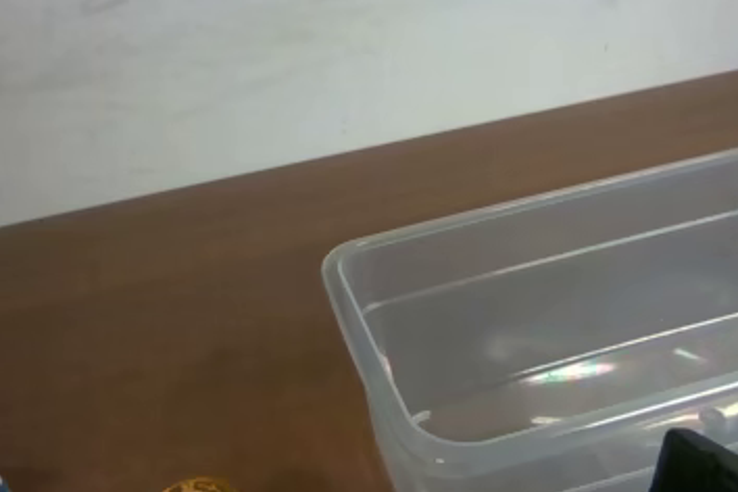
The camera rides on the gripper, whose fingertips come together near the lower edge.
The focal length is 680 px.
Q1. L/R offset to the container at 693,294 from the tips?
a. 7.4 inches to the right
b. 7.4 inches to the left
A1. a

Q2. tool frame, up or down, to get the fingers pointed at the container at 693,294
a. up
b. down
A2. b

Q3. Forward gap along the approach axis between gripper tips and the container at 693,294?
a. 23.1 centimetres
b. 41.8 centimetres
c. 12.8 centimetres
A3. a

